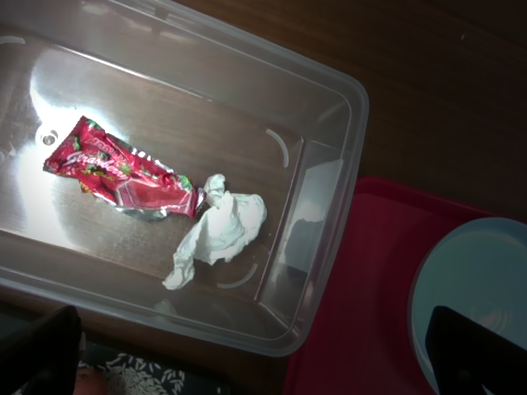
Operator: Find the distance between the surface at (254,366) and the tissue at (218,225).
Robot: 12.8 cm
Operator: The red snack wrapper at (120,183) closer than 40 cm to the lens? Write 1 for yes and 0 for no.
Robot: 1
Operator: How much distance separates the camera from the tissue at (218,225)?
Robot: 27.1 cm
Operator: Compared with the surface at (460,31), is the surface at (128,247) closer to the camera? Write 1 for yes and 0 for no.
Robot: 1
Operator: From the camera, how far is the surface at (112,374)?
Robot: 27.3 cm
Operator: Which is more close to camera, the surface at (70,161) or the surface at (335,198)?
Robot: the surface at (335,198)
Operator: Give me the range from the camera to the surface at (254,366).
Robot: 30.0 cm
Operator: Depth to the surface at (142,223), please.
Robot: 29.4 cm
